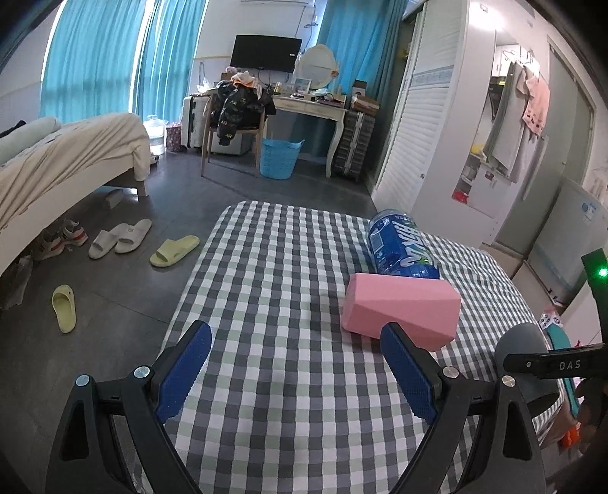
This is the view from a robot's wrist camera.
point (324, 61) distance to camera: 1.72 metres.
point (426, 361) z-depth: 0.07 metres.
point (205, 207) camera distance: 1.33 metres.
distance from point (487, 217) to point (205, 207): 1.74 metres.
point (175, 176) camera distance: 1.64 metres.
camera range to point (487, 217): 1.05 metres.
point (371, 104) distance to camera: 1.72 metres.
